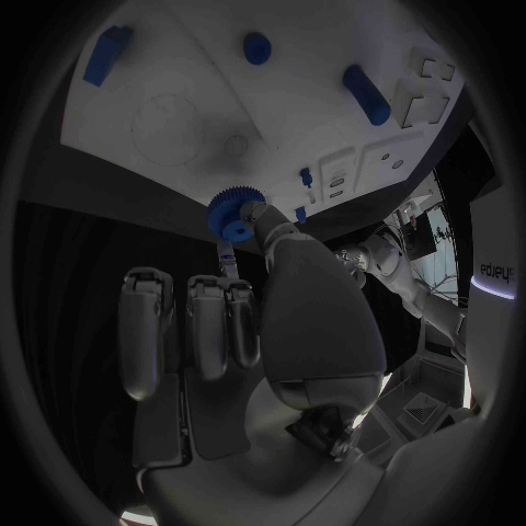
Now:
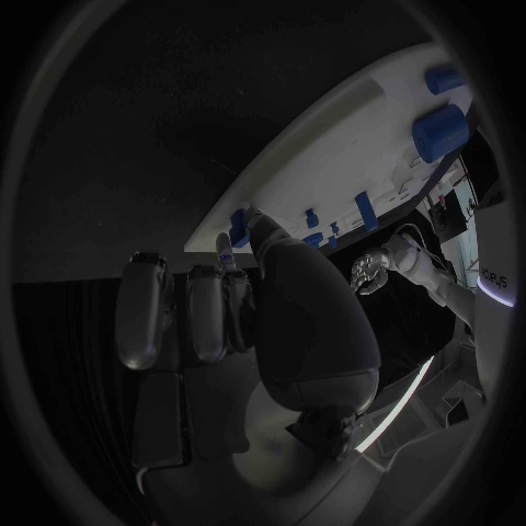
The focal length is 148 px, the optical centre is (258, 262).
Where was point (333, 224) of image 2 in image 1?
[306, 172]
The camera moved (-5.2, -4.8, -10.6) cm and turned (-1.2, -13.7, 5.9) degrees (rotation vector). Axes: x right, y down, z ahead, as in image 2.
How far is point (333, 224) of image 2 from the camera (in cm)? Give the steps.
Same point in image 1: (306, 172)
Lens distortion: too large to triangulate
Estimated depth: about 26.2 cm
